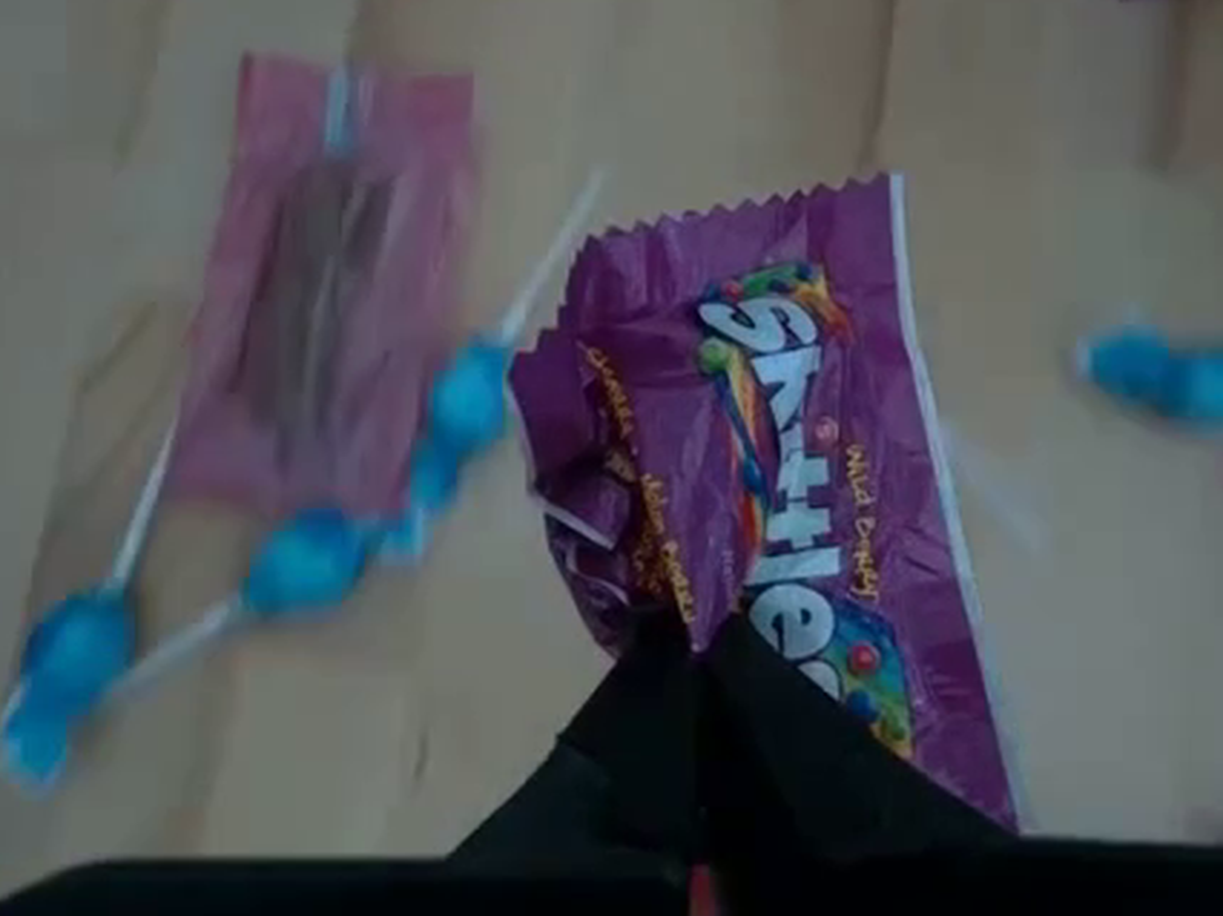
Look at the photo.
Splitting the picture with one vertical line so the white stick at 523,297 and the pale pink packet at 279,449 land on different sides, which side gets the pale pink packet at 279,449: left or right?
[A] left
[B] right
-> A
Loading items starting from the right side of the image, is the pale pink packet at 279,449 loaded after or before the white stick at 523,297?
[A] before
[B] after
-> B
